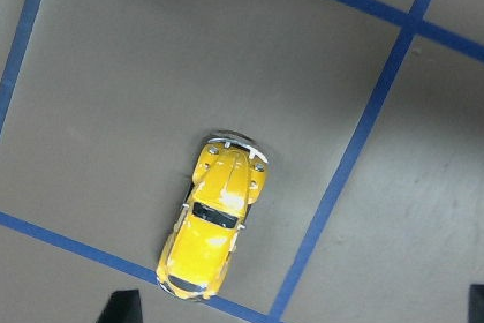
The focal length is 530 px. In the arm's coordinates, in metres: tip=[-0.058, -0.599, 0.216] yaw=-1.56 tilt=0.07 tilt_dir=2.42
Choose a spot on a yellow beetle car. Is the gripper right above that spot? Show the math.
Yellow beetle car: pixel (231, 170)
Spot straight below the gripper: (292, 140)
Gap right in the image ≈ -0.041 m
Gap up in the image ≈ -0.014 m
Image right, in the arm's axes = (cos(yaw), sin(yaw)) = (cos(-1.56), sin(-1.56)) = (0.011, -1.000)
Image up, in the arm's axes = (-sin(yaw), cos(yaw)) = (1.000, 0.011)
Move = gap right × image right + gap up × image up = -0.041 × (0.011, -1.000) + (-0.014) × (1.000, 0.011) = (-0.014, 0.041) m
Goal = tip + move = (-0.058, -0.599) + (-0.014, 0.041) = (-0.072, -0.558) m
Length of the move = √((-0.014)² + 0.041²) = 0.043 m
Lined up (within 0.02 m)? 0.043 ≥ 0.02, so no
